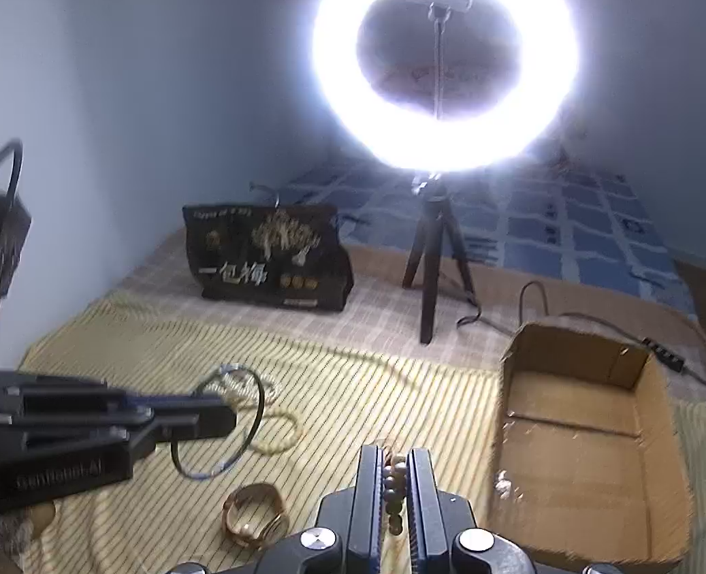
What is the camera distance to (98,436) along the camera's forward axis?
0.392ft

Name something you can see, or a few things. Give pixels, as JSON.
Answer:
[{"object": "gold bangle", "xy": [253, 518]}, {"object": "cream pearl necklace", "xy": [237, 388]}]

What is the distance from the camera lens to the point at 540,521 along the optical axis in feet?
0.929

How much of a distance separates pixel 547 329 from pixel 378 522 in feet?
1.313

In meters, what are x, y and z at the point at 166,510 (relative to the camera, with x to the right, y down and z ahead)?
(-0.179, 0.199, 0.320)

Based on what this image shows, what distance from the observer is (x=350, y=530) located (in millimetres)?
76

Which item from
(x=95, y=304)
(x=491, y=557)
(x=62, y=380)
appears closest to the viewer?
(x=491, y=557)

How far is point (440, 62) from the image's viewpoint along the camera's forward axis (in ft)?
1.275

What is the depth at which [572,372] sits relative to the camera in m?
0.427

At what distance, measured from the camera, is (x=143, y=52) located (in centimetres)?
60.8

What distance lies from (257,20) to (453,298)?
827 millimetres

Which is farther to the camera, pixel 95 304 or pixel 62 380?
pixel 95 304

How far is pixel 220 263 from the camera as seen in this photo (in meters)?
0.585

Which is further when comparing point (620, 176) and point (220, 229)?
point (620, 176)

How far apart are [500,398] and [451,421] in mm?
75

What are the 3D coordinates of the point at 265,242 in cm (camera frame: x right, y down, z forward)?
(-11.7, -6.1, 55.5)

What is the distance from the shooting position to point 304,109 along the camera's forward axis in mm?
1164

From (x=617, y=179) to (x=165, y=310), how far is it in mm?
1464
